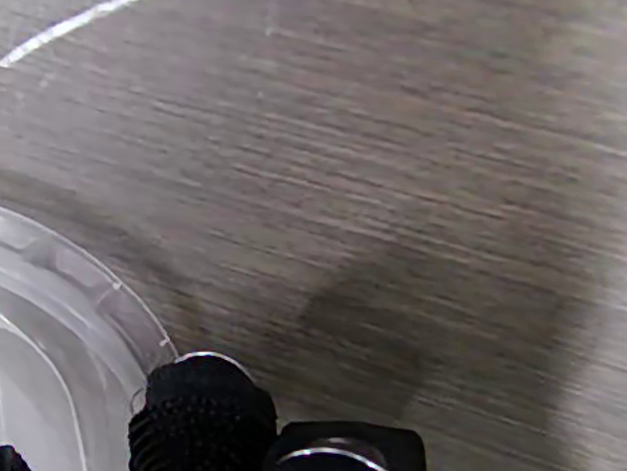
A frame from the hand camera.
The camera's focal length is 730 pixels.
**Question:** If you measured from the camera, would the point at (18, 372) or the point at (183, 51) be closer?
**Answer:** point at (183, 51)

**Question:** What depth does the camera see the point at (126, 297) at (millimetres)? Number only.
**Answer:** 122

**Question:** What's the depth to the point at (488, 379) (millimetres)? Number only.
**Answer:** 114

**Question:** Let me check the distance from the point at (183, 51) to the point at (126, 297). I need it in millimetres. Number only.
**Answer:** 44

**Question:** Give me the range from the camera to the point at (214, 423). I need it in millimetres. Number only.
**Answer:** 101

